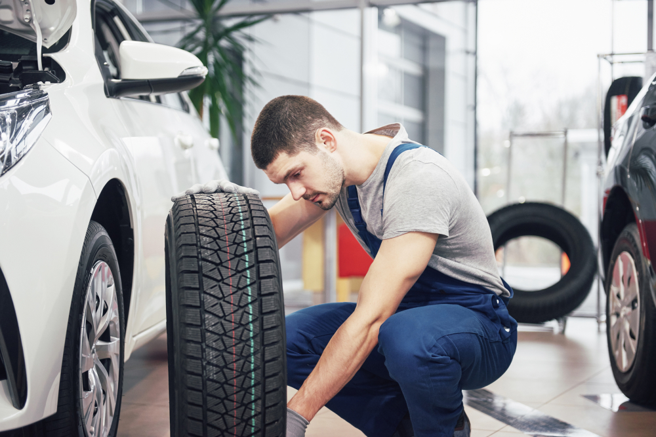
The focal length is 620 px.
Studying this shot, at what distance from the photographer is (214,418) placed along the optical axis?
115 centimetres

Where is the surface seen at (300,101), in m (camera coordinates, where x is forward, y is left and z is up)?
(1.54, 0.07, 0.29)

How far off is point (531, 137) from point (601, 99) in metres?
0.73

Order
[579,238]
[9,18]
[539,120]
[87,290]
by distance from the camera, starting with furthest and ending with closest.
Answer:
1. [539,120]
2. [579,238]
3. [9,18]
4. [87,290]

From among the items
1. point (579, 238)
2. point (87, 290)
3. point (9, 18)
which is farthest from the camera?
point (579, 238)

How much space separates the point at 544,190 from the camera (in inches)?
196

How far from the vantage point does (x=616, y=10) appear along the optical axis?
4648mm

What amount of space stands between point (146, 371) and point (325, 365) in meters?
1.56

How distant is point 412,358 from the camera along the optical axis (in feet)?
4.54

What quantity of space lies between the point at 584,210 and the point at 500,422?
3379 mm

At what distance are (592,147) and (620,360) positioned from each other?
9.99 feet

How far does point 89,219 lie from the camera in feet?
4.18

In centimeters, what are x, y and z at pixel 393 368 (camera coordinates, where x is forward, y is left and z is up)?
(142, -15, -34)

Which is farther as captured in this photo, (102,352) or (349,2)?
(349,2)

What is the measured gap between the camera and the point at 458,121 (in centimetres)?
505

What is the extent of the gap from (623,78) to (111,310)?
2455 mm

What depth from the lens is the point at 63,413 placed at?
1230 millimetres

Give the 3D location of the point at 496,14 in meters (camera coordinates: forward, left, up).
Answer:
(4.91, -1.33, 1.61)

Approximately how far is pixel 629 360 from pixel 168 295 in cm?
169

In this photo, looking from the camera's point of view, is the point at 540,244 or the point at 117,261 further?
the point at 540,244

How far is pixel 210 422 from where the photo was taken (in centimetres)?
115

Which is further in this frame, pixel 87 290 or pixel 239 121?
pixel 239 121

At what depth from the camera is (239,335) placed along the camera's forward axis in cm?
116
